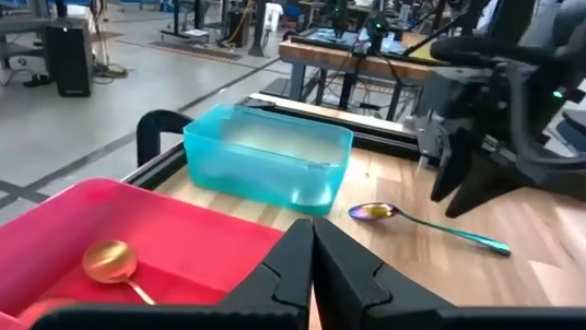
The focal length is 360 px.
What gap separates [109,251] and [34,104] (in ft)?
10.299

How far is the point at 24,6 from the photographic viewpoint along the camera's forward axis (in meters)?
3.391

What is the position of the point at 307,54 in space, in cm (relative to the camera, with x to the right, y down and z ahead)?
(6.2, -48.2, 155.3)

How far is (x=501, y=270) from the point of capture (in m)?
0.354

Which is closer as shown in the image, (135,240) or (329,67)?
(135,240)

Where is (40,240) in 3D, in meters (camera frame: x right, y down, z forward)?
(-0.175, 0.053, 0.236)

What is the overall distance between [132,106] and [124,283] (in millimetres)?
2975

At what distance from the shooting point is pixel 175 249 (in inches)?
11.13

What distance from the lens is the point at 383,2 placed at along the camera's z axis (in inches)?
61.70

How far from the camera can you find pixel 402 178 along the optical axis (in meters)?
0.510

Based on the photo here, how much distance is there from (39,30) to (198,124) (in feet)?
11.359

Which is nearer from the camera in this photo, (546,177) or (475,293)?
(546,177)

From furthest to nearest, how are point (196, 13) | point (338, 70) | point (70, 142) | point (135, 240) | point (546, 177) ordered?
point (196, 13) → point (70, 142) → point (338, 70) → point (135, 240) → point (546, 177)

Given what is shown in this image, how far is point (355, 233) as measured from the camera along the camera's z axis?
0.376 meters

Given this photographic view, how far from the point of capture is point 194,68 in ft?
14.173

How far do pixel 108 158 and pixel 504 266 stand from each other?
2.188 m

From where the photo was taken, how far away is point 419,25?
2203mm

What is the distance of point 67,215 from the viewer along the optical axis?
0.254 m

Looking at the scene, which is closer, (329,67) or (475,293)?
(475,293)

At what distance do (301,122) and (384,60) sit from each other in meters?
1.159

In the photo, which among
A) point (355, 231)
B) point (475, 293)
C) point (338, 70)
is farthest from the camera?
point (338, 70)

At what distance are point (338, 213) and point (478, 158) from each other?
0.156 m

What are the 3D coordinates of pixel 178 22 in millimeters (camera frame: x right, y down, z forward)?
(-1867, -2322, 5741)
